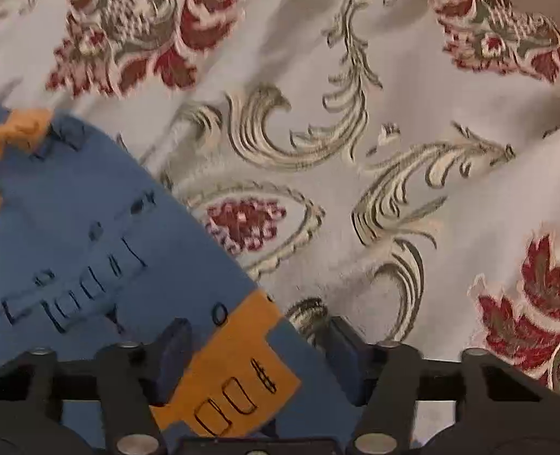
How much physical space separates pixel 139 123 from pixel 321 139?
0.111 m

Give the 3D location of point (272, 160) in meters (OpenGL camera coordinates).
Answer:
(-0.004, 0.039, -0.233)

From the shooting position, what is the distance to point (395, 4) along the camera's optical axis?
0.861ft

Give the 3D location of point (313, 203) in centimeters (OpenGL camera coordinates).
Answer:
(1.7, 1.2, -20.7)

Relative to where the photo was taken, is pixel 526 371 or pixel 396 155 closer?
pixel 526 371

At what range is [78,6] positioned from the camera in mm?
239

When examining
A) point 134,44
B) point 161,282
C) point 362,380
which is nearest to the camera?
point 362,380

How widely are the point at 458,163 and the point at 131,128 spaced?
0.193 metres

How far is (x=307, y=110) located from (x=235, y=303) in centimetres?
13.2

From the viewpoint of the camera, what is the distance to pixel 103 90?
0.241 metres

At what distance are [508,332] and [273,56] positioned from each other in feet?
0.659

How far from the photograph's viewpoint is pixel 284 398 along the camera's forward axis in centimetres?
15.6

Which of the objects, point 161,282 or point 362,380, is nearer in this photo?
point 362,380

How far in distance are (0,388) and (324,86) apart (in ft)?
0.784

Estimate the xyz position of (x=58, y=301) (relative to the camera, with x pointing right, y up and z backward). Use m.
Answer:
(-0.107, -0.036, -0.174)

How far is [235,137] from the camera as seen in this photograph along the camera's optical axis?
230 mm

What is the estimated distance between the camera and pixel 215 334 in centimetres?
17.0

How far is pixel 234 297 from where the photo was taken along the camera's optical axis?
17.4cm

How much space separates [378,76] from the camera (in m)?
0.254

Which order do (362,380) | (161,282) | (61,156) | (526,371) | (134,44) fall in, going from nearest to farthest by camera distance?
(362,380), (526,371), (161,282), (61,156), (134,44)

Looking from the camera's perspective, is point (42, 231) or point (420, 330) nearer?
point (420, 330)

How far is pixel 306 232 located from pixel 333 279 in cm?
2.7

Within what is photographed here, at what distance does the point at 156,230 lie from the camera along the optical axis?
19.2 centimetres
